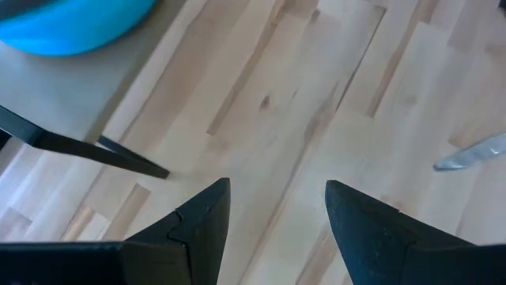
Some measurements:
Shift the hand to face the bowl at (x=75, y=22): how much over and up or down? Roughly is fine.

left 11cm; up 7cm

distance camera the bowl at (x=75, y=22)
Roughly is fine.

14cm

